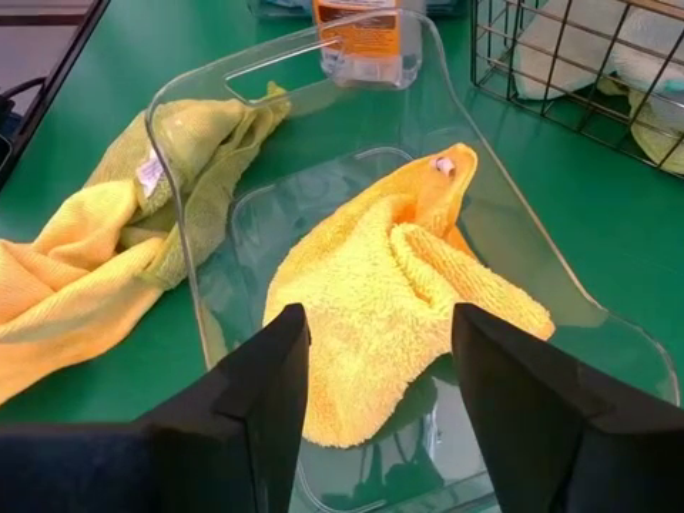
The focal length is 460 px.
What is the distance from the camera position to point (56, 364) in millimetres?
284

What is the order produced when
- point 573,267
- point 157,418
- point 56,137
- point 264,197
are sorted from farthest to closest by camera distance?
point 56,137 → point 264,197 → point 573,267 → point 157,418

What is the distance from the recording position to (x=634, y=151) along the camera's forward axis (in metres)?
0.329

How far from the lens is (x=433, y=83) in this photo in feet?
1.256

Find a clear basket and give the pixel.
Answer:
(506,214)

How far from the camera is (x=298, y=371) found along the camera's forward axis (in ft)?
0.287

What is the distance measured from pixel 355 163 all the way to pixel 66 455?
1.090ft

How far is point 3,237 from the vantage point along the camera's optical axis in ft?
1.184

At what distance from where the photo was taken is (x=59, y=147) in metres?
0.403

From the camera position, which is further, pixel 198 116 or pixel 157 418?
pixel 198 116

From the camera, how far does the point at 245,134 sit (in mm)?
340

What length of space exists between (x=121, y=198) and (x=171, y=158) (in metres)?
0.046

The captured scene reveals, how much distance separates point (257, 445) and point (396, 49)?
340 mm

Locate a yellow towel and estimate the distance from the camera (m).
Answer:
(392,301), 0.197 m

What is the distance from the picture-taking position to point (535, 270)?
29.7 centimetres

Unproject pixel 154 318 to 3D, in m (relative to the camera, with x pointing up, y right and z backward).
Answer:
(-0.042, -0.128, -0.313)

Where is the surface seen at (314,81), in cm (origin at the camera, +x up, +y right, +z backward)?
(15.0, -2.4, -39.4)

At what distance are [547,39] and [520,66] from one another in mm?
32

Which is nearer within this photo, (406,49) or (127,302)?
(127,302)
